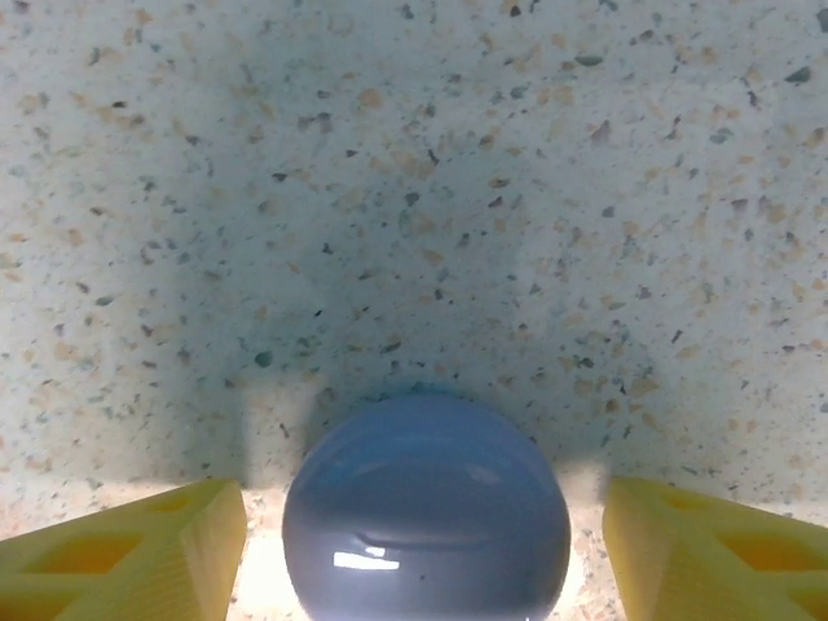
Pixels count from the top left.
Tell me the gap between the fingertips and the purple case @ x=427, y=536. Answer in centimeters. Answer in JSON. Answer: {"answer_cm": 1.5}
